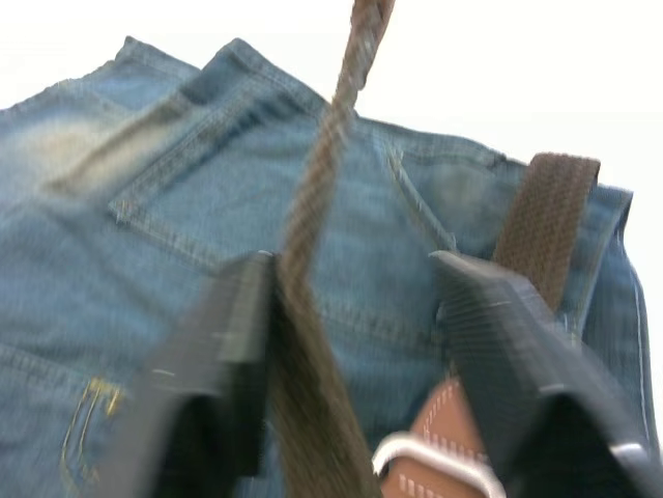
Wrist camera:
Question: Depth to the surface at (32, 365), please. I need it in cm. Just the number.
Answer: 18.2

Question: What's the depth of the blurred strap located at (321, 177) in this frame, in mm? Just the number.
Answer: 88

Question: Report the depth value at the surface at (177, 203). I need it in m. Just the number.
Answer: 0.255

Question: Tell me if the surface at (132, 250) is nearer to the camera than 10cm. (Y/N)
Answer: N

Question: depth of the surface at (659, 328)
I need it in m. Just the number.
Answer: 0.194

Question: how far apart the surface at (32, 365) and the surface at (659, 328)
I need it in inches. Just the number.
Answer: 11.6

